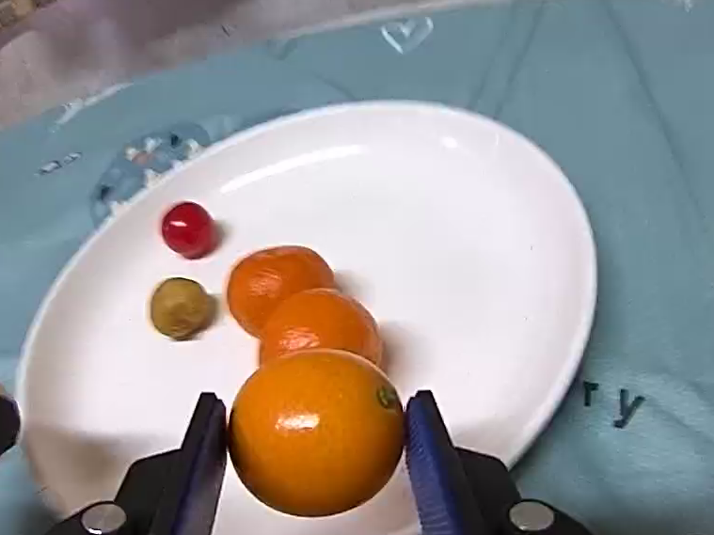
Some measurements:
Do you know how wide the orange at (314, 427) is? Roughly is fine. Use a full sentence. Edge to edge, the orange at (314, 427) spans 3 cm.
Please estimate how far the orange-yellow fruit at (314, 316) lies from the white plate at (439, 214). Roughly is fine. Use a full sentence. The actual distance between the orange-yellow fruit at (314, 316) and the white plate at (439, 214) is close to 10 cm.
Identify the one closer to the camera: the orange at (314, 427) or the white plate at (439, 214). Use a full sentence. Between the white plate at (439, 214) and the orange at (314, 427), the nearer to the camera turns out to be the orange.
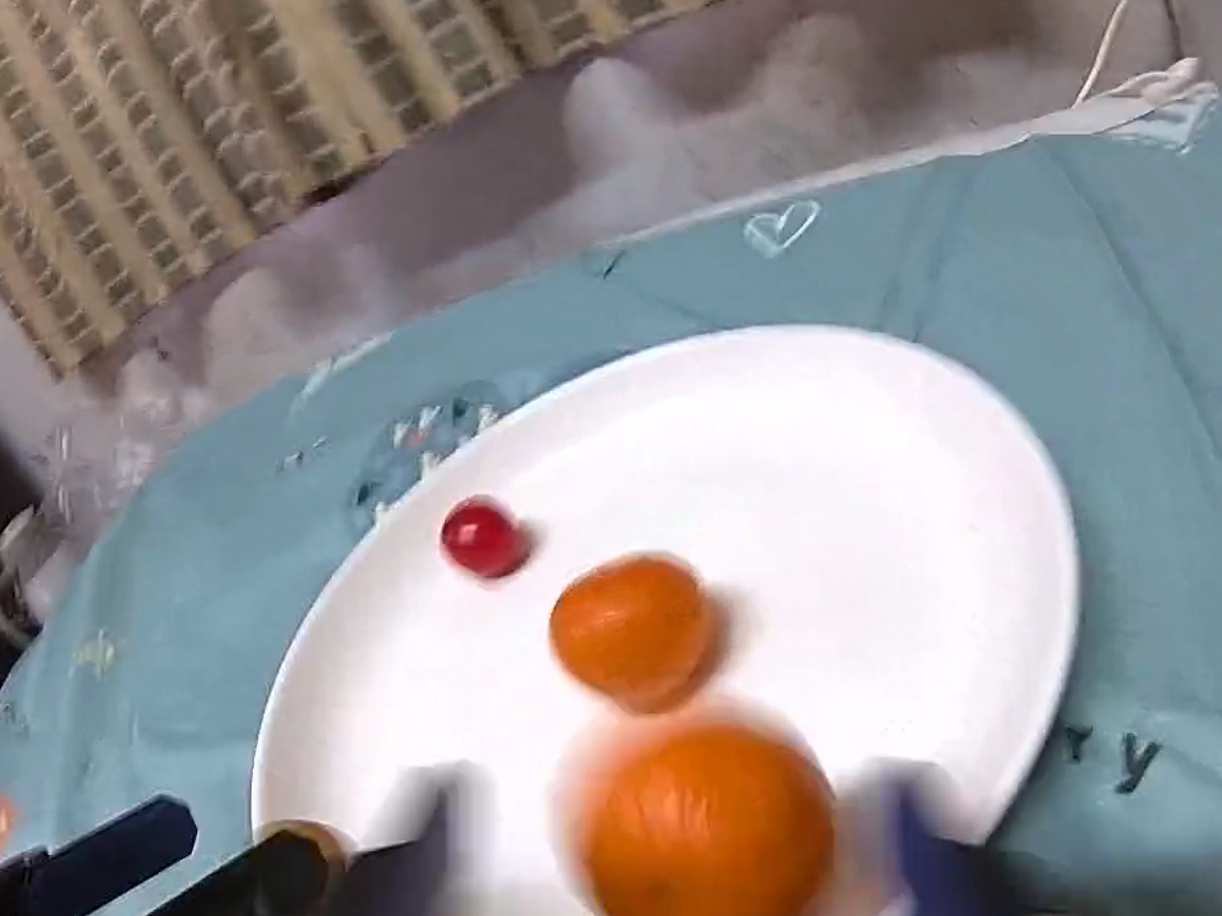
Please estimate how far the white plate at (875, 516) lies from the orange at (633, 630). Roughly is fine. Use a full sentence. The actual distance between the white plate at (875, 516) and the orange at (633, 630) is close to 8 cm.
